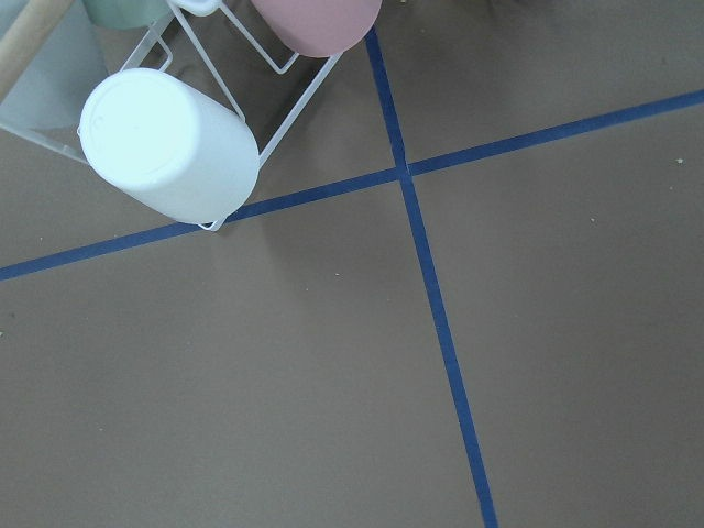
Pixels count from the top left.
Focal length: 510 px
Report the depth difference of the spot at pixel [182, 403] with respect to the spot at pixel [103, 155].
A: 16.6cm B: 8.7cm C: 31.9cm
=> A
